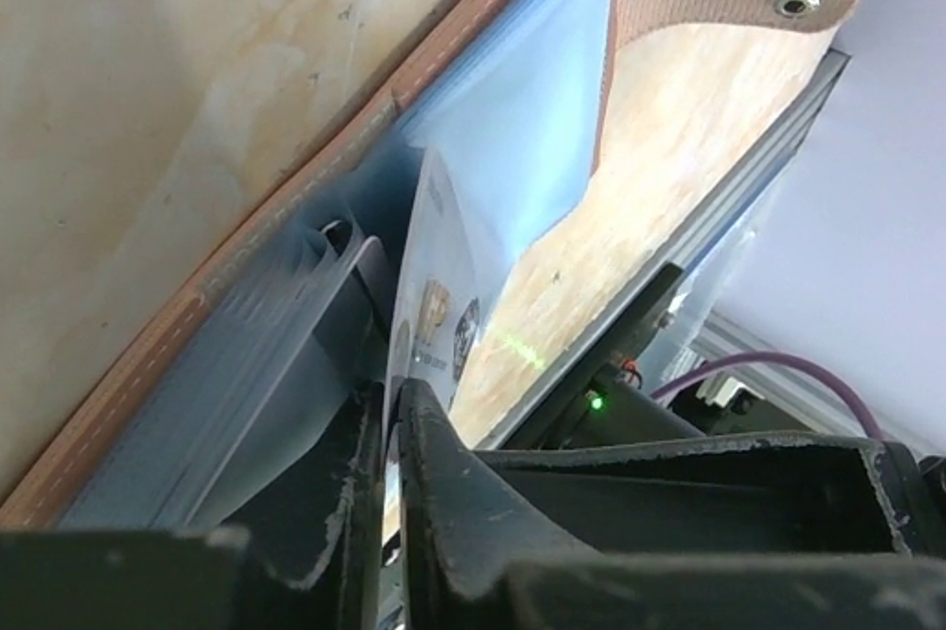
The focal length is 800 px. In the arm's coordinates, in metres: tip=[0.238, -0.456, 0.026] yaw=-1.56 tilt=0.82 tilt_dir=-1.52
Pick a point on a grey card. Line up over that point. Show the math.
Grey card: pixel (436, 285)
Where the gripper would land: (312, 338)
Gap right in the picture ≈ 0.017 m
Gap up in the picture ≈ 0.014 m
Picture right, in the arm's axes = (cos(yaw), sin(yaw)) = (cos(-1.56), sin(-1.56)) = (0.011, -1.000)
Picture up, in the arm's axes = (-sin(yaw), cos(yaw)) = (1.000, 0.011)
Move = gap right × picture right + gap up × picture up = 0.017 × (0.011, -1.000) + 0.014 × (1.000, 0.011) = (0.014, -0.017) m
New position = tip + move = (0.238, -0.456) + (0.014, -0.017) = (0.252, -0.473) m
Length of the move = √(0.014² + (-0.017)²) = 0.022 m
Lined up already (within 0.02 m)? 0.022 ≥ 0.02, so no
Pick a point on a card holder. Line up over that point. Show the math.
Card holder: pixel (524, 107)
Where the gripper would land: (312, 338)
Gap right in the picture ≈ 0.047 m
Gap up in the picture ≈ 0.036 m
Picture right, in the arm's axes = (cos(yaw), sin(yaw)) = (cos(-1.56), sin(-1.56)) = (0.011, -1.000)
Picture up, in the arm's axes = (-sin(yaw), cos(yaw)) = (1.000, 0.011)
Move = gap right × picture right + gap up × picture up = 0.047 × (0.011, -1.000) + 0.036 × (1.000, 0.011) = (0.037, -0.047) m
New position = tip + move = (0.238, -0.456) + (0.037, -0.047) = (0.275, -0.503) m
Length of the move = √(0.037² + (-0.047)²) = 0.060 m
Lined up already (within 0.02 m)? 0.060 ≥ 0.02, so no
